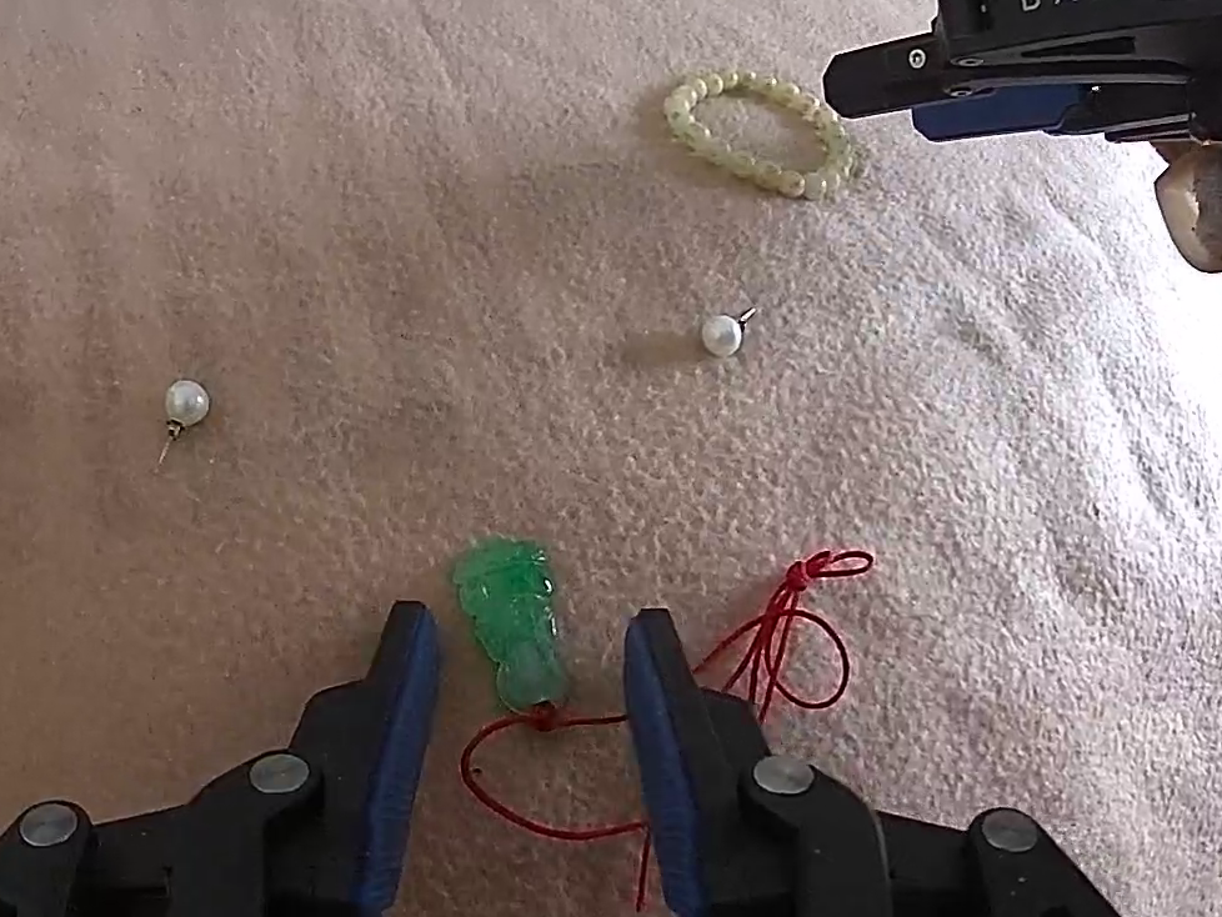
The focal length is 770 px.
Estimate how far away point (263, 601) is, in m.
0.122
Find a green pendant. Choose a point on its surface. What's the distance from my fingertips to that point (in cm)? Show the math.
Where the fingertips would meet: at (522, 633), depth: about 13.1 cm
Green pendant: at (504, 584), depth: about 13.1 cm
Ahead = object depth - fingertip depth = 13.1 - 13.1 = 0.0 cm
Right of the fingertips: about -0.3 cm
Down from the fingertips: about -0.9 cm
Distance = sqrt(ahead^2 + right^2 + down^2) = sqrt(0.0^2 + (-0.3)^2 + (-0.9)^2) = 0.9 cm
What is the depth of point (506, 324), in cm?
16.0
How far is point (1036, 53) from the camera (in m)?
0.114
